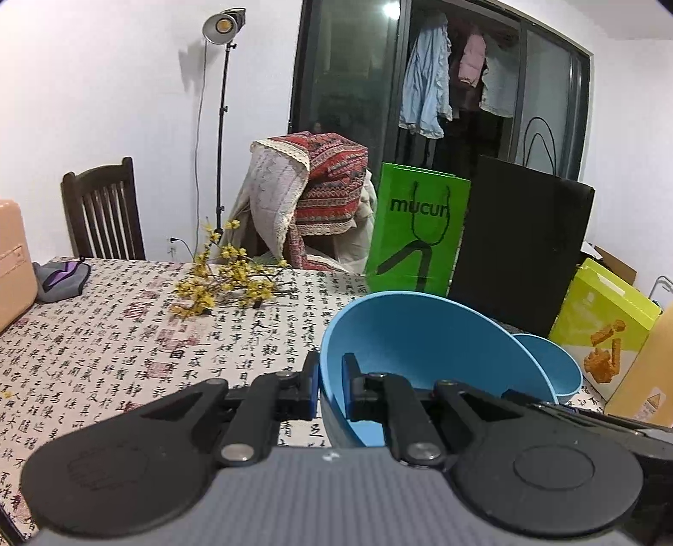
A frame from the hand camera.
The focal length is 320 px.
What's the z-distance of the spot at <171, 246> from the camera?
161.4 centimeters.
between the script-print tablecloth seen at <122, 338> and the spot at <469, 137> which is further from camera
The spot at <469, 137>.
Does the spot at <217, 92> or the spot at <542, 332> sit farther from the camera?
The spot at <217, 92>.
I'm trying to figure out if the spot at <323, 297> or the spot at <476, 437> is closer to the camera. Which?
The spot at <476, 437>.
